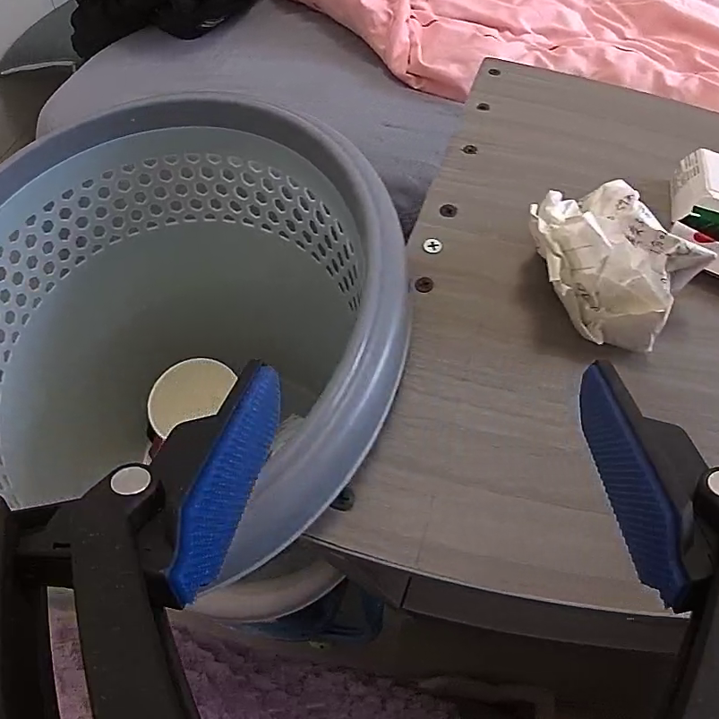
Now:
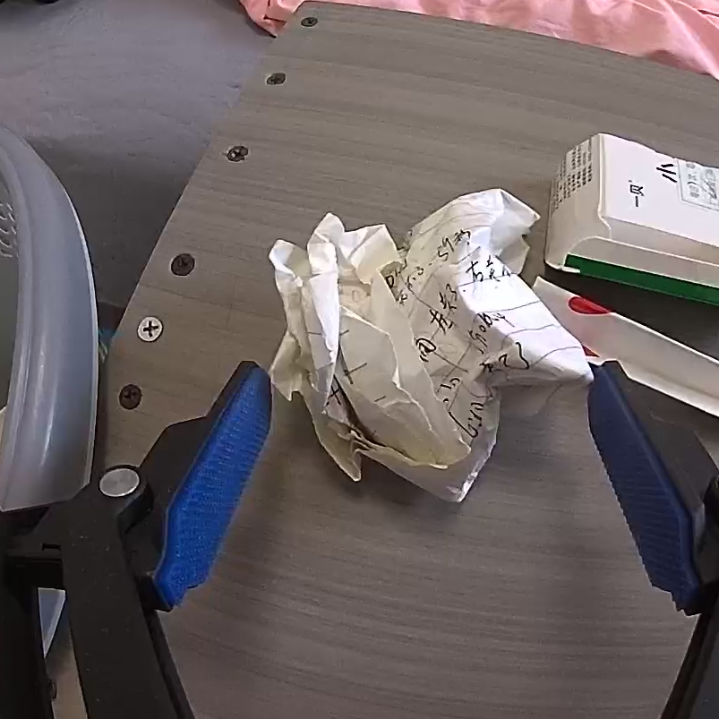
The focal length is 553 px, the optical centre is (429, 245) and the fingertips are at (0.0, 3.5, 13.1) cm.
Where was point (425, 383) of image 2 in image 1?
[646, 266]
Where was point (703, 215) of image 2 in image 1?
out of view
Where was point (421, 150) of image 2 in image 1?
[586, 157]
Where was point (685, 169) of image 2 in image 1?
out of view
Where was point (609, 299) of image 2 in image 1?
[715, 236]
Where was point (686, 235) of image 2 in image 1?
out of view
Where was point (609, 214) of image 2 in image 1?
[712, 189]
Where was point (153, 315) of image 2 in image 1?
[433, 238]
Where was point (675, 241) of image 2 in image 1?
out of view
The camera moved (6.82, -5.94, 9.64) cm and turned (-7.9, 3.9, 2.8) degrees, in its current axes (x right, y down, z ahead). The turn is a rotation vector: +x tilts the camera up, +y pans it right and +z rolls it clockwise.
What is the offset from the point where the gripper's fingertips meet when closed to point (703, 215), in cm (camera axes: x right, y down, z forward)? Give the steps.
In image 1: out of view, so can't triangulate
Depth by eye ≈ 15.4 cm
Right of the camera ≈ 8.4 cm
Down from the camera ≈ -0.9 cm
From the fingertips = (right, down, depth) - fingertips = (8.4, -0.9, 15.4) - (0.0, 3.5, 13.1) = (8.4, -4.4, 2.3) cm
Between the fingers? no
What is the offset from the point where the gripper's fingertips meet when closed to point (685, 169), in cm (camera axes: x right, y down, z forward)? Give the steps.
In image 1: out of view, so can't triangulate
Depth by eye ≈ 16.4 cm
Right of the camera ≈ 8.3 cm
Down from the camera ≈ -2.5 cm
From the fingertips = (right, down, depth) - fingertips = (8.3, -2.5, 16.4) - (0.0, 3.5, 13.1) = (8.3, -6.0, 3.3) cm
Between the fingers? no
